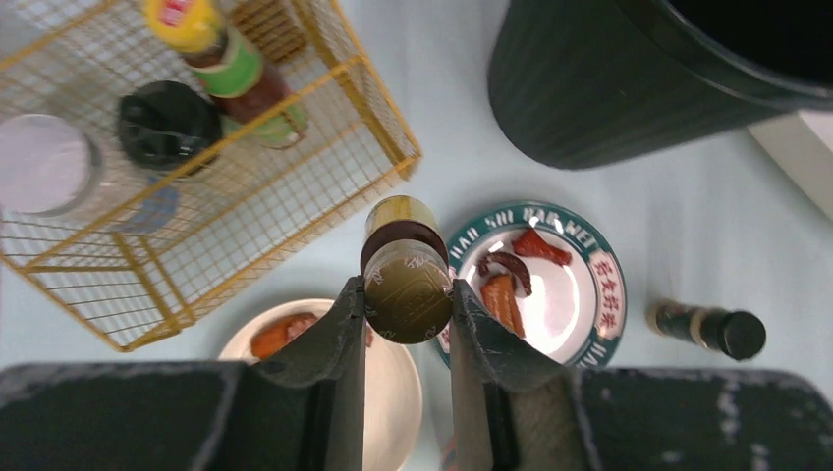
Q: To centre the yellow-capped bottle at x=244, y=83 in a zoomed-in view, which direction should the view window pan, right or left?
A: Left.
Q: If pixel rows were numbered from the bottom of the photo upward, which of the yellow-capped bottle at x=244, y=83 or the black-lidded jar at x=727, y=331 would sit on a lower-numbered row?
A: The black-lidded jar.
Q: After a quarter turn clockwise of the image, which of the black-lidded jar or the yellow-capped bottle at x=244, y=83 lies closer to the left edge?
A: The black-lidded jar.
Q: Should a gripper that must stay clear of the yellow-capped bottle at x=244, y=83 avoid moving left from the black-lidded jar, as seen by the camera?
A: Yes.
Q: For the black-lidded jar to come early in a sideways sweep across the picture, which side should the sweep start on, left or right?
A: Right.
